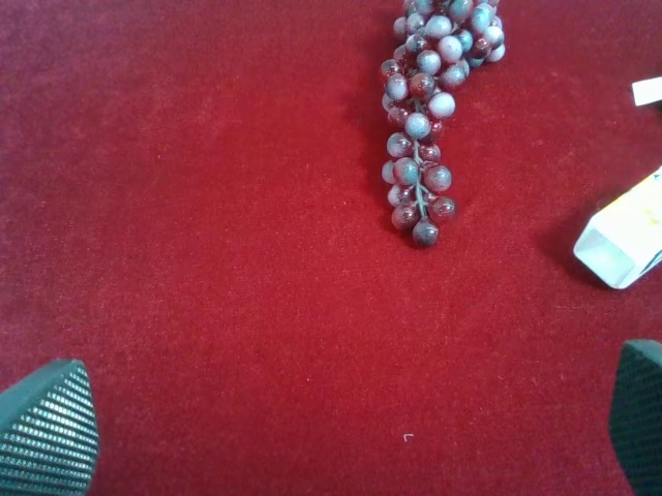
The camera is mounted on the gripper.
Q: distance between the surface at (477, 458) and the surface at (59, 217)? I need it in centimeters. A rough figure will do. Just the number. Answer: 32
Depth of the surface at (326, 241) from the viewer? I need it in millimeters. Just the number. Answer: 432
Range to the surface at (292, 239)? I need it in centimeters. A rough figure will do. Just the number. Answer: 43
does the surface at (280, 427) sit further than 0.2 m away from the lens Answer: yep
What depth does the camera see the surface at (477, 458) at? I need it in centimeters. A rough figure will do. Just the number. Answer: 35
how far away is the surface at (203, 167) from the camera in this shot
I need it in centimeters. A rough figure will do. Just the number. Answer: 47
